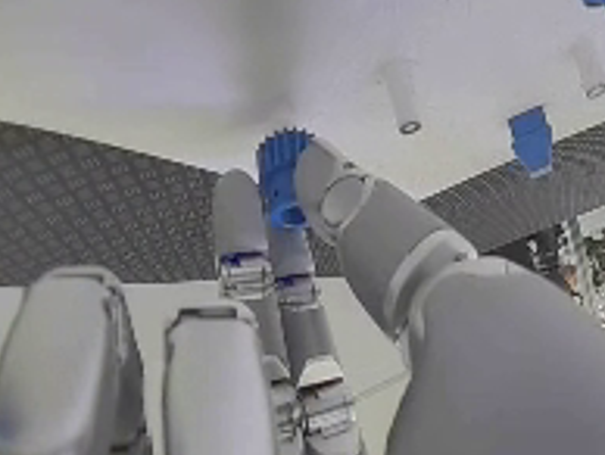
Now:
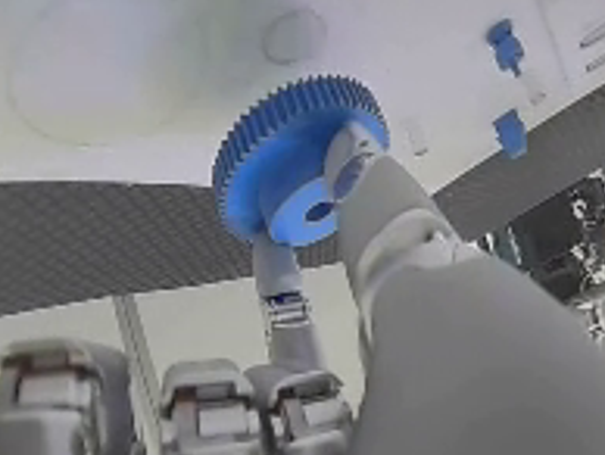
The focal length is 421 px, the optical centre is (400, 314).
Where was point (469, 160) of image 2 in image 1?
[469, 167]
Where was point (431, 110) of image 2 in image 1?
[447, 61]
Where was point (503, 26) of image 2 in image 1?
out of view
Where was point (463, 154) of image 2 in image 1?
[461, 156]
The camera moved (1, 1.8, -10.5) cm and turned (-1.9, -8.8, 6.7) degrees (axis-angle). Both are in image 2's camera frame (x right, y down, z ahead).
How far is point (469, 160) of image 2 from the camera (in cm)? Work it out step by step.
Match in image 1: (469, 167)
Lens distortion: too large to triangulate
Estimated depth ~ 34.5 cm
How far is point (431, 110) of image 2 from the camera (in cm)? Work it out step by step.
Match in image 1: (447, 61)
Lens distortion: too large to triangulate
Estimated depth ~ 23.5 cm
